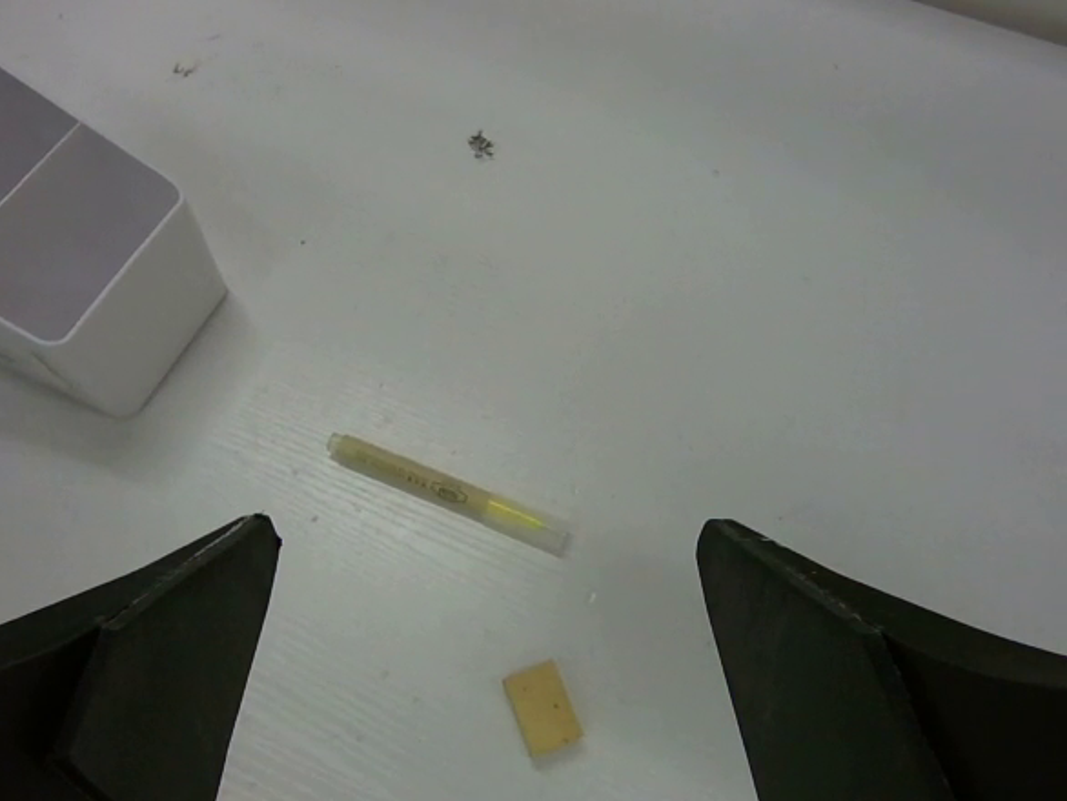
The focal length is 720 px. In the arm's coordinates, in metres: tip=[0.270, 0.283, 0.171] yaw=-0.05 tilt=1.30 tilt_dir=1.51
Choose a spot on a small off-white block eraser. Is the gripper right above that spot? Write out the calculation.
Small off-white block eraser: at (538, 696)
Spot straight below the gripper: (480, 655)
Error right in the picture ≈ 0.023 m
Error up in the picture ≈ -0.017 m
Picture right, in the arm's axes = (cos(yaw), sin(yaw)) = (cos(-0.05), sin(-0.05)) = (0.999, -0.050)
Picture up, in the arm's axes = (-sin(yaw), cos(yaw)) = (0.050, 0.999)
Move = error right × picture right + error up × picture up = 0.023 × (0.999, -0.050) + (-0.017) × (0.050, 0.999) = (0.022, -0.018) m
Goal = tip + move = (0.270, 0.283) + (0.022, -0.018) = (0.292, 0.265) m
Distance to move = √(0.022² + (-0.018)²) = 0.028 m
Lined up (within 0.02 m)? 0.028 ≥ 0.02, so no
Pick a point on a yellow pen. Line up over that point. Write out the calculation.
Yellow pen: at (530, 527)
Spot straight below the gripper: (480, 655)
Error right in the picture ≈ 0.022 m
Error up in the picture ≈ 0.056 m
Picture right, in the arm's axes = (cos(yaw), sin(yaw)) = (cos(-0.05), sin(-0.05)) = (0.999, -0.050)
Picture up, in the arm's axes = (-sin(yaw), cos(yaw)) = (0.050, 0.999)
Move = error right × picture right + error up × picture up = 0.022 × (0.999, -0.050) + 0.056 × (0.050, 0.999) = (0.025, 0.055) m
Goal = tip + move = (0.270, 0.283) + (0.025, 0.055) = (0.295, 0.338) m
Distance to move = √(0.025² + 0.055²) = 0.060 m
Lined up before the move (within 0.02 m)? 0.060 ≥ 0.02, so no
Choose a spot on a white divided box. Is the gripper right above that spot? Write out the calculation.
White divided box: at (57, 255)
Spot straight below the gripper: (480, 655)
Error right in the picture ≈ -0.190 m
Error up in the picture ≈ 0.164 m
Picture right, in the arm's axes = (cos(yaw), sin(yaw)) = (cos(-0.05), sin(-0.05)) = (0.999, -0.050)
Picture up, in the arm's axes = (-sin(yaw), cos(yaw)) = (0.050, 0.999)
Move = error right × picture right + error up × picture up = -0.190 × (0.999, -0.050) + 0.164 × (0.050, 0.999) = (-0.182, 0.173) m
Goal = tip + move = (0.270, 0.283) + (-0.182, 0.173) = (0.088, 0.456) m
Distance to move = √((-0.182)² + 0.173²) = 0.251 m
Lined up (within 0.02 m)? 0.251 ≥ 0.02, so no
